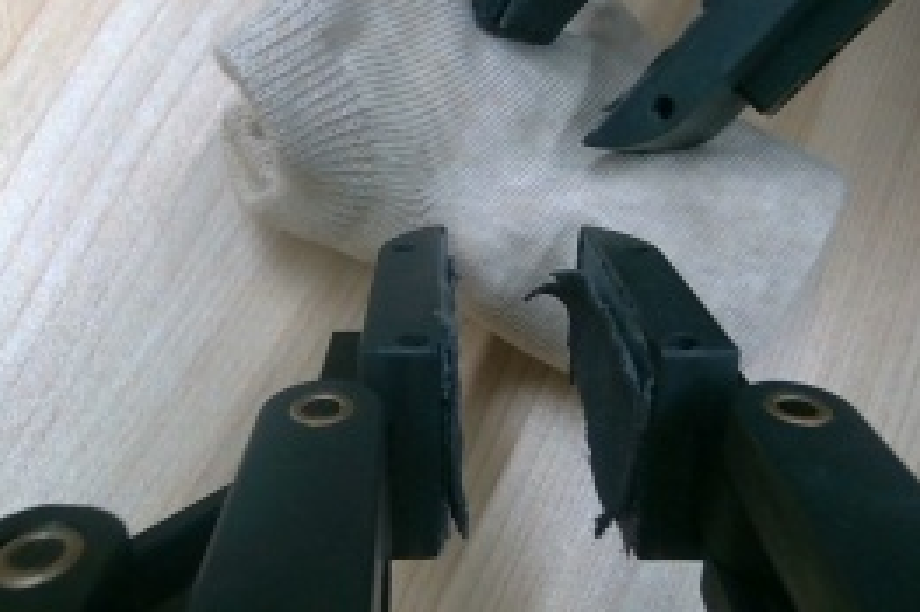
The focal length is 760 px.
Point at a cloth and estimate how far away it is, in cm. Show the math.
Pixel: (411, 120)
Endpoints: (269, 1), (774, 327)
Apparent size = sqrt((774 - 269)**2 + (327 - 1)**2) = 601 px
True size ~ 7.7 cm
Distance = focal length * true size / apparent size = 760 * 7.7 / 601 = 9.7 cm
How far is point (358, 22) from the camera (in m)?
0.098
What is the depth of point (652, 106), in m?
0.107
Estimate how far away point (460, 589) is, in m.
0.119
